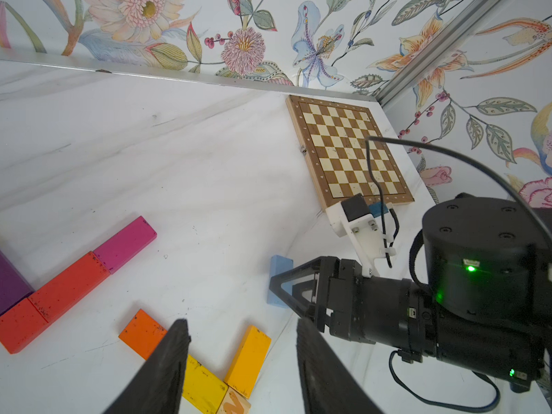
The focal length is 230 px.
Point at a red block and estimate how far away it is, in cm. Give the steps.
Location: (68, 288)
Edge pixels: (59, 274), (80, 299)
Apparent size = √((80 − 59)² + (299 − 274)²) = 33 px
Real size ≈ 3.1 cm
Depth = focal length × real size / apparent size = 230 × 3.1 / 33 = 21.6 cm
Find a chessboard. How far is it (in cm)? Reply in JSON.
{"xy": [334, 127], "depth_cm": 49.0}
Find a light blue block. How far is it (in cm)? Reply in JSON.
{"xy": [282, 263], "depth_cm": 31.8}
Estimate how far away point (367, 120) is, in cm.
55.1
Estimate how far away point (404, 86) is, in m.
0.640
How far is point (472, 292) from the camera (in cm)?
14.2
